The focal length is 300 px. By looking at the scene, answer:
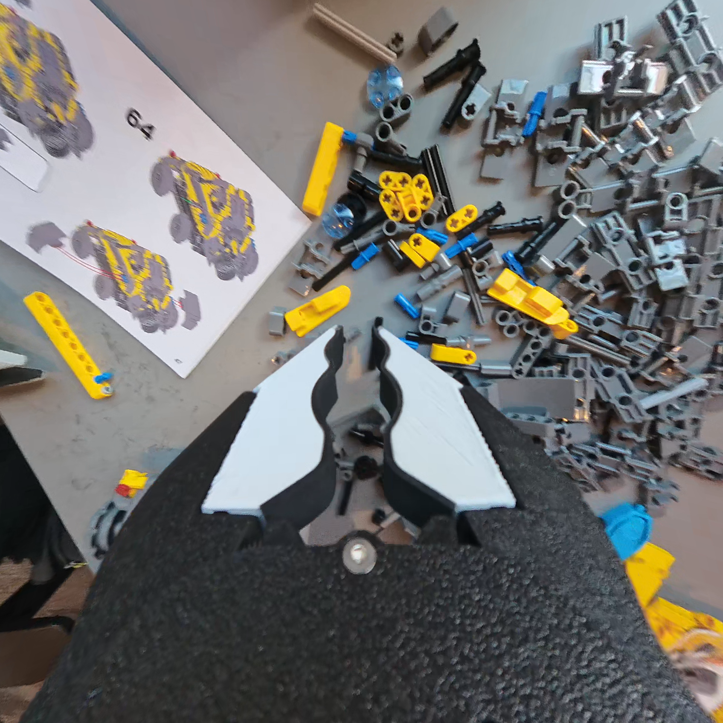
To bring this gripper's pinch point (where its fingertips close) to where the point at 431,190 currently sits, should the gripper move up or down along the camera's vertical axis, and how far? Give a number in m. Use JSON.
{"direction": "up", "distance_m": 0.069}

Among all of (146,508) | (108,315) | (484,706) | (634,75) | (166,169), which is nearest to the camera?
(484,706)

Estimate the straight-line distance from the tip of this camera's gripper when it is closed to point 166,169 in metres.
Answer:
0.13

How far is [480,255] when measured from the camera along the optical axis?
0.498 feet

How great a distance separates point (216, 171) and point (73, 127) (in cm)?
6.8

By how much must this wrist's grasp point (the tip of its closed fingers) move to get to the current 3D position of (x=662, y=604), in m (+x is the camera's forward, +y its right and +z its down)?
(0.038, 0.190, 0.167)

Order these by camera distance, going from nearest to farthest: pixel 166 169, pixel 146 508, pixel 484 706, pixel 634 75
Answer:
pixel 484 706
pixel 146 508
pixel 634 75
pixel 166 169

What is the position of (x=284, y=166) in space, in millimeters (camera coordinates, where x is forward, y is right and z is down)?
(154, -39, -99)

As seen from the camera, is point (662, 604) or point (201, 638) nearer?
point (201, 638)

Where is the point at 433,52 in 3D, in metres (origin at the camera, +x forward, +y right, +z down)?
(0.133, 0.032, -0.136)

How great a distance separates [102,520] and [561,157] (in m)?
0.33

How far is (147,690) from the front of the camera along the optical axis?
0.04 metres

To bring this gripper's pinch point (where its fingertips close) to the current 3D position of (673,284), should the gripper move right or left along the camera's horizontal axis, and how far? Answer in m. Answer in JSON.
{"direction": "right", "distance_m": 0.143}

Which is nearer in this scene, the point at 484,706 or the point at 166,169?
the point at 484,706

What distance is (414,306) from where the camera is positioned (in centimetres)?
16.8

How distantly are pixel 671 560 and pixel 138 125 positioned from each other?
40.2cm

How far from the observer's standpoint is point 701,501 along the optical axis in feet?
0.61

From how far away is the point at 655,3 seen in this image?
0.12 metres

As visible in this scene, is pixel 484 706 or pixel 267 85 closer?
pixel 484 706

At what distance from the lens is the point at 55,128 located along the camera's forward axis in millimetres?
147

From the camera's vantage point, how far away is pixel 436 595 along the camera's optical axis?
0.154ft

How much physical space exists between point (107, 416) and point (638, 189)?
12.94 inches

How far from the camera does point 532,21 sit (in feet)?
0.42

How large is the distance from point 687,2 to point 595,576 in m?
0.20

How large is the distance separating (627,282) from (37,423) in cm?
37.5

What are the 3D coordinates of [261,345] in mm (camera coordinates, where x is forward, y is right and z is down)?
(184, -61, -9)

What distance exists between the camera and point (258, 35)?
138 mm
